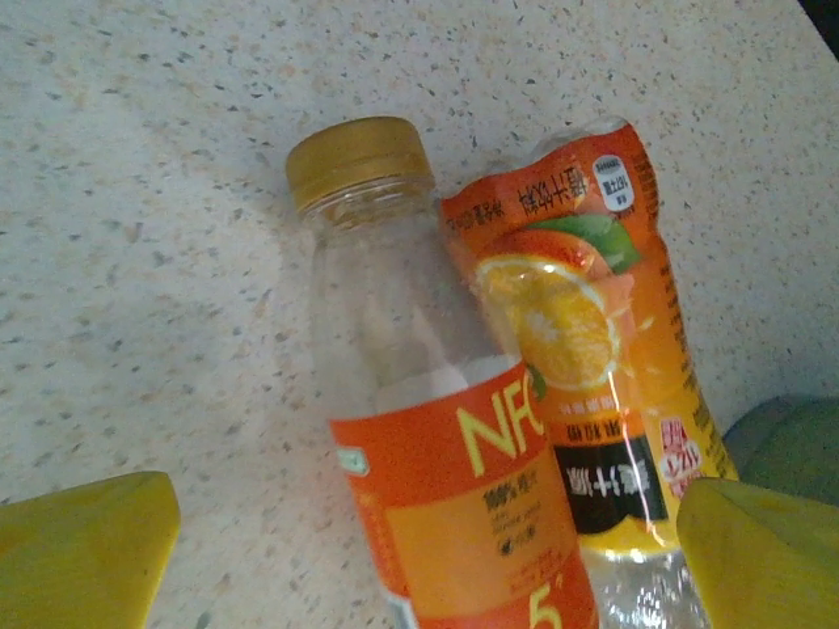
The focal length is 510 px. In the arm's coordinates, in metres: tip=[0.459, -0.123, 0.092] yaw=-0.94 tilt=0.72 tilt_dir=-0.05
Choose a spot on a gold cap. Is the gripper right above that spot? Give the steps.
Gold cap: pixel (362, 165)
Where the gripper would land: (353, 460)
Gap right in the picture ~ 0.001 m
Gap up in the picture ~ 0.074 m
Picture right, in the arm's axes = (cos(yaw), sin(yaw)) = (cos(-0.94), sin(-0.94)) = (0.590, -0.808)
Picture up, in the arm's axes = (-sin(yaw), cos(yaw)) = (0.808, 0.590)
Move = gap right * picture right + gap up * picture up = 0.001 * (0.590, -0.808) + 0.074 * (0.808, 0.590) = (0.060, 0.043) m
Target = tip + move = (0.459, -0.123) + (0.060, 0.043) = (0.519, -0.080) m
Distance to move = sqrt(0.060**2 + 0.043**2) = 0.074 m
Lined up (within 0.02 m)? 0.074 >= 0.02, so no
